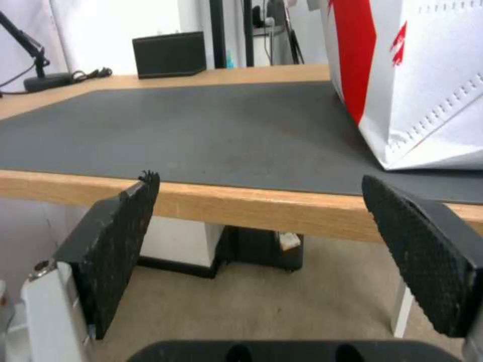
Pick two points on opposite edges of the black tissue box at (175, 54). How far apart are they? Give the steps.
Physical size ≈ 23.0 cm
Endpoints: (135, 58), (205, 52)
Size in pixels = √((205 - 135)² + (58 - 52)²) = 70 px
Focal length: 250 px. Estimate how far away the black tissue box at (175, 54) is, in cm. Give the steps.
Depth = focal length · physical size / size in pixels = 250 · 23.0 / 70 = 82.1 cm
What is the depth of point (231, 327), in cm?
104.3
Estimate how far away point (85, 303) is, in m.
0.077
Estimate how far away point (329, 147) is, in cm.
29.3
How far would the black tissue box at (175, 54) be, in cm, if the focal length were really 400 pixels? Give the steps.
Depth = focal length · physical size / size in pixels = 400 · 23.0 / 70 = 131.4 cm
